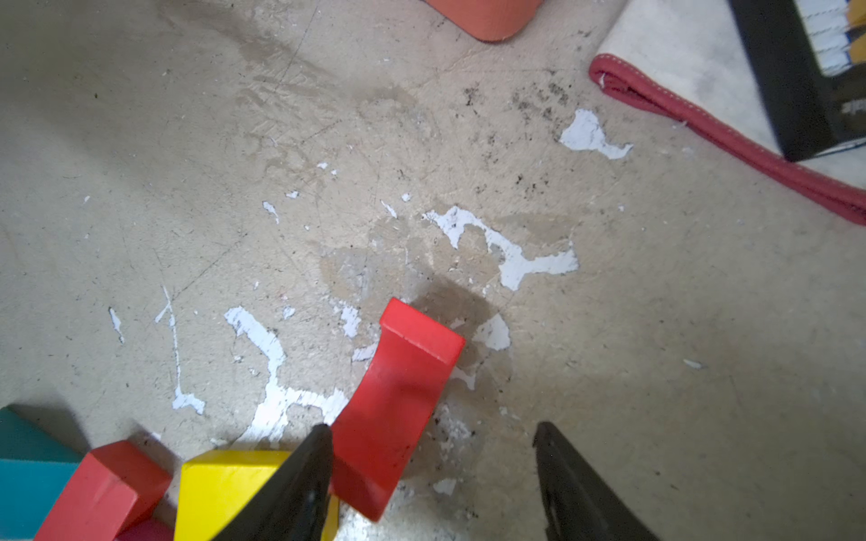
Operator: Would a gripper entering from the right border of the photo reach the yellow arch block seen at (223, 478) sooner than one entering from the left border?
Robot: no
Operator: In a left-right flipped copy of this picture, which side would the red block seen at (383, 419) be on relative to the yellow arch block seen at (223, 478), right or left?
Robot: left
